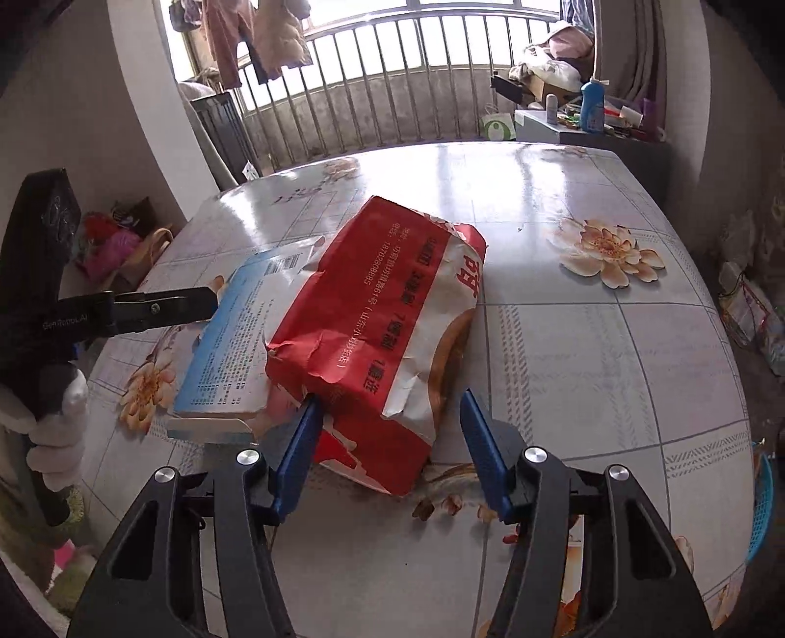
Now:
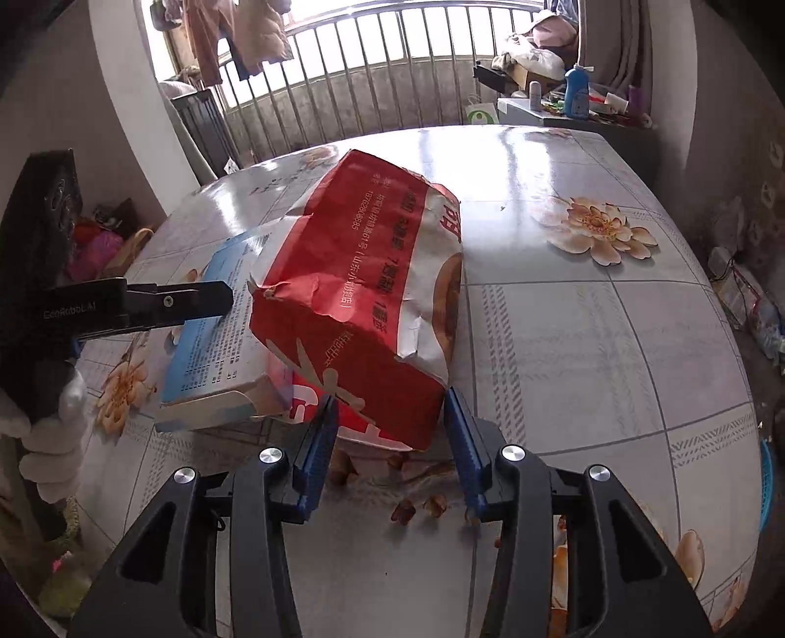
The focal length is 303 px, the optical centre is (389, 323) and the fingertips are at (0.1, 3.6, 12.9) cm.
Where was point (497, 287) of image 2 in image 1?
[512, 307]
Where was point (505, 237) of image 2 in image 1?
[521, 259]
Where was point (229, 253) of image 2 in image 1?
[251, 271]
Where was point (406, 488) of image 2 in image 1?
[427, 488]
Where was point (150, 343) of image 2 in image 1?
[177, 346]
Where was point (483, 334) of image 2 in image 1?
[499, 352]
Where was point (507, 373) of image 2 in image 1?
[519, 388]
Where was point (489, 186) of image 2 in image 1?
[507, 207]
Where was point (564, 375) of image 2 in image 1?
[570, 391]
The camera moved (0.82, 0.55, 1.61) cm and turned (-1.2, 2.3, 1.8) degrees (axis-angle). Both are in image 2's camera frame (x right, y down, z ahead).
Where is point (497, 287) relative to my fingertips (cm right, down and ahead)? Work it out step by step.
In image 1: (512, 307)
Lens distortion: too large to triangulate
Estimated depth ≈ 18.4 cm
Right of the camera ≈ 6.9 cm
Down from the camera ≈ -2.3 cm
Offset = (right, down, depth) - fingertips = (6.9, -2.3, 18.4) - (0.1, 3.6, 12.9) = (6.8, -5.9, 5.5) cm
Between the fingers? no
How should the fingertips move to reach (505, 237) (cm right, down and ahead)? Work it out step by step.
In image 1: (521, 259)
Lens distortion: small
Corrected for the turn = (521, 259) rotated by (1.2, -2.3, -1.8) degrees = (505, 250)
Shift in y = 250 - 237 = 13 px
Pixels from centre = 250 - 323 = -73 px
Depth = (focal length · move down - pixels from centre · move ahead) / shift = (303 · 0.55 - (-73) · 1.61) / 13 = (166.65 - (-117.53)) / 13 = 284.18 / 13 = 21.9 cm
Right of the camera ≈ 9.1 cm
Down from the camera ≈ -6.8 cm
Offset = (right, down, depth) - fingertips = (9.1, -6.8, 21.9) - (0.1, 3.6, 12.9) = (9.0, -10.4, 9.0) cm
Between the fingers? no
